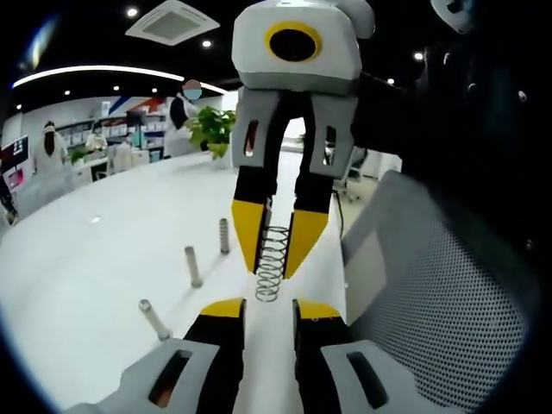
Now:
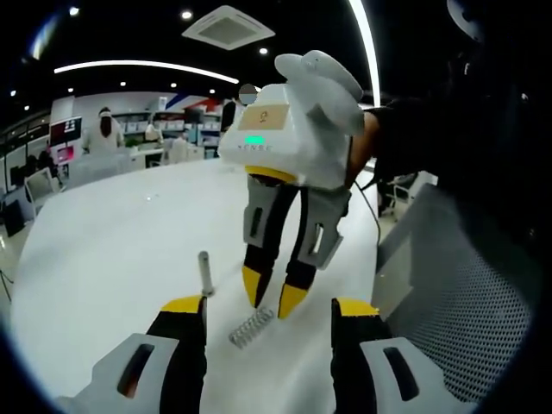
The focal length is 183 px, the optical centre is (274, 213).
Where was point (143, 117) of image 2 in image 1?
[87, 126]
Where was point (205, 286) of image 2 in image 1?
[157, 330]
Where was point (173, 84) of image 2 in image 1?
[116, 87]
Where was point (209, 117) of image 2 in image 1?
[151, 118]
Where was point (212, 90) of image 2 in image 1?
[154, 89]
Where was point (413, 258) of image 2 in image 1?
[383, 253]
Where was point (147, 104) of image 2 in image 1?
[90, 112]
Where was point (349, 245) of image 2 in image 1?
hidden
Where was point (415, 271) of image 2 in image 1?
[388, 269]
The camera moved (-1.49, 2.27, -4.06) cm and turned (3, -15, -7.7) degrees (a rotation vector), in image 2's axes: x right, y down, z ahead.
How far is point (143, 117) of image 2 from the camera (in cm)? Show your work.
In image 1: (87, 126)
Lens distortion: too large to triangulate
Depth by eye ≈ 304.5 cm
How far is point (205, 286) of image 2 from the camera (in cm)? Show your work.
In image 1: (157, 330)
Lens distortion: too large to triangulate
Depth by eye ≈ 18.3 cm
